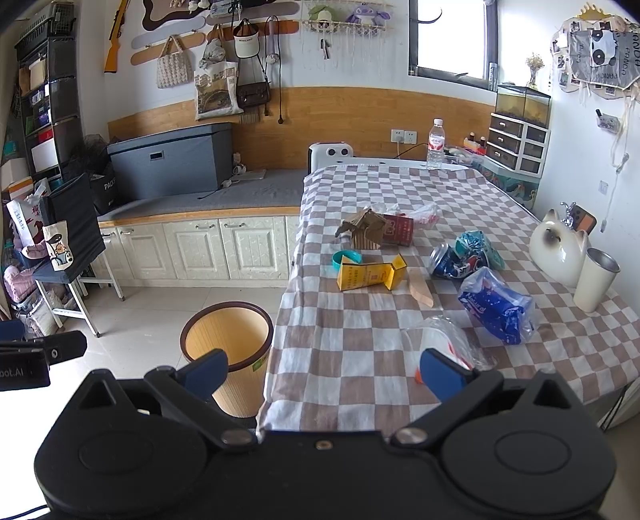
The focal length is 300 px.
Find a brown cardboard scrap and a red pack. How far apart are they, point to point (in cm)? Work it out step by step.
Brown cardboard scrap: pixel (366, 228), depth ~ 52.8 cm
Red pack: pixel (398, 228), depth ~ 57.8 cm
Gap across the image ~ 7.2 cm
Depth gap = 57.8 - 52.8 = 5.0 cm
Straight-line distance = sqrt(gap across the image**2 + depth gap**2) = sqrt(7.2**2 + 5.0**2) = 8.8 cm
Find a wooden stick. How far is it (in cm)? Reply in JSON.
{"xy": [420, 290], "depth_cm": 44.3}
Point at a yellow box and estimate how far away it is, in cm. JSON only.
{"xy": [370, 274], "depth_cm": 44.4}
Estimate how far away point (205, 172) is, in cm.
147.3
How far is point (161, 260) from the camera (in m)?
1.567
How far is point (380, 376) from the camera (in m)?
0.327
